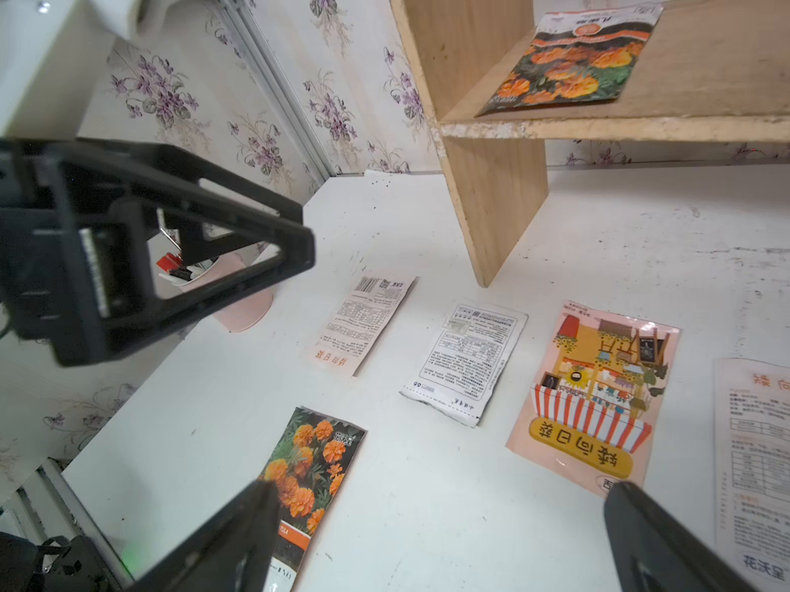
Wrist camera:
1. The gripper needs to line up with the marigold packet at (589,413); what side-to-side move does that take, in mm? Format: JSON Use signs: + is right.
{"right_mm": 145}
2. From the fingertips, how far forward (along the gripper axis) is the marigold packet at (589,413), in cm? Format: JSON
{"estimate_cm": 18.7}
